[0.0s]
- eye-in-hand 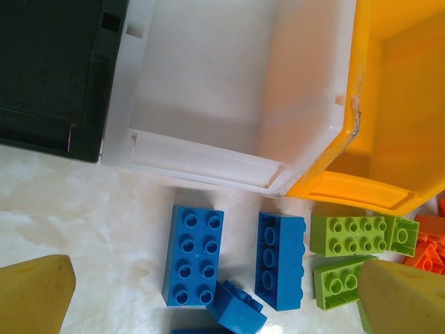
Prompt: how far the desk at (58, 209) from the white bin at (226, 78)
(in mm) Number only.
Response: 148

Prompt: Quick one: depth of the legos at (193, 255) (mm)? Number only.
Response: 186

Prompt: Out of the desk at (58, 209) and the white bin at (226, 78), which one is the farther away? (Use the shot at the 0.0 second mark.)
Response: white bin

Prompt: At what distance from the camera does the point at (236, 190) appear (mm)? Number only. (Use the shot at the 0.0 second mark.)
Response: 221

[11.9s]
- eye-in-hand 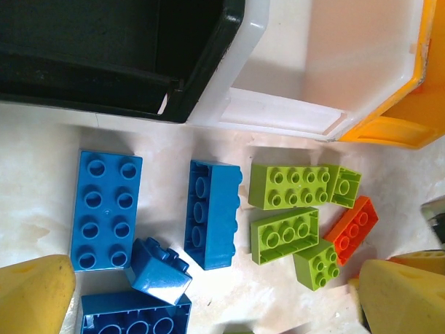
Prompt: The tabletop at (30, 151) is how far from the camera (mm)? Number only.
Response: 145

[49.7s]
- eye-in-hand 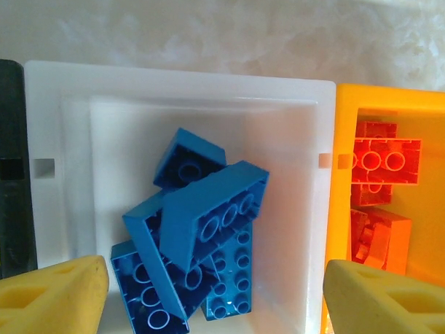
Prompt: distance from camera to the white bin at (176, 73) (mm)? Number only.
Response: 106

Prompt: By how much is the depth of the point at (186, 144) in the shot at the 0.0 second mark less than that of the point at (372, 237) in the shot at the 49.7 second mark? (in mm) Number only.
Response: 49

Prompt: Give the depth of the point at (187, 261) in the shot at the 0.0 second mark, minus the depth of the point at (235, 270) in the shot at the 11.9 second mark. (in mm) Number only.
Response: -39

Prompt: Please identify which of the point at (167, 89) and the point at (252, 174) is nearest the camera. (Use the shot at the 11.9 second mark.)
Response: point at (167, 89)

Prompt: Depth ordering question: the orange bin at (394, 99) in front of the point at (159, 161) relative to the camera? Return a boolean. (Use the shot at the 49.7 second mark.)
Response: true

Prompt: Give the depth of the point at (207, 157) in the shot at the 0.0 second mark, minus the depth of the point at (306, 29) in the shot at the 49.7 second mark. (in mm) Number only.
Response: -36

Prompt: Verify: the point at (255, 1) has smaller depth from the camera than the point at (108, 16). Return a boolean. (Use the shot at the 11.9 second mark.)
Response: true

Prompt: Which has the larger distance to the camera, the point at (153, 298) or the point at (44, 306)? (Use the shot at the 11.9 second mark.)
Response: point at (153, 298)

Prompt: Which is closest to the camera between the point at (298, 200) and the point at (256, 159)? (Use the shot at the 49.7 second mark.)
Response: point at (298, 200)

